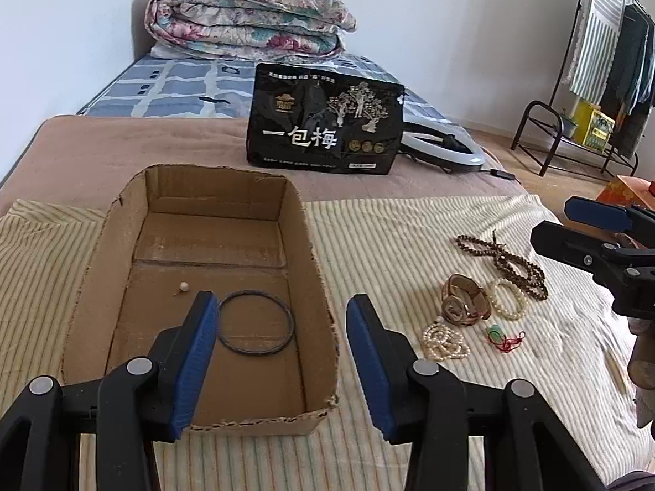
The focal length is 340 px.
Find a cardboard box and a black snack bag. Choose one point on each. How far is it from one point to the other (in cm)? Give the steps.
Cardboard box: pixel (224, 231), depth ≈ 36.9 cm
Black snack bag: pixel (313, 119), depth ≈ 48.4 cm
Difference across the image ≈ 19.2 cm
Depth difference = 48.4 - 36.9 = 11.5 cm
Straight-line distance = sqrt(difference across the image^2 + depth difference^2) = sqrt(19.2^2 + 11.5^2) = 22.4 cm
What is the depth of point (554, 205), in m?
1.30
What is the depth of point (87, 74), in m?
0.69
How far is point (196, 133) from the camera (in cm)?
56.4
